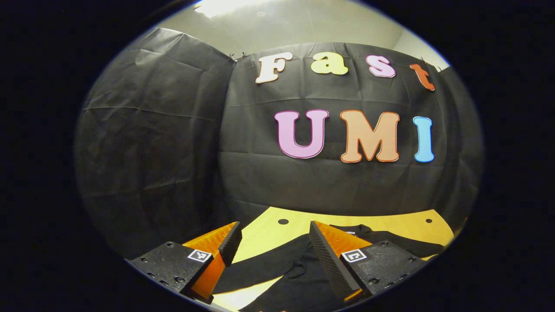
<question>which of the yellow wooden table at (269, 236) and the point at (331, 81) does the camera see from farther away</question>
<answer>point at (331, 81)</answer>
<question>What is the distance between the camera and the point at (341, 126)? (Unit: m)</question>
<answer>0.635</answer>
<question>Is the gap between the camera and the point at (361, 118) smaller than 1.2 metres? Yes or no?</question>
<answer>yes</answer>
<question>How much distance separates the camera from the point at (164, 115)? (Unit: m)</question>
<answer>0.464</answer>
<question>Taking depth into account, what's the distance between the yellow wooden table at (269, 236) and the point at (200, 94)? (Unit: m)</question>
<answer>0.961</answer>
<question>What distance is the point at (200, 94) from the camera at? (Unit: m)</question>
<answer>0.689</answer>
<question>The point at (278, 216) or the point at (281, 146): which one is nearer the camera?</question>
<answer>point at (278, 216)</answer>
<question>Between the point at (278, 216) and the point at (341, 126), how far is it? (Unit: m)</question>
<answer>0.599</answer>
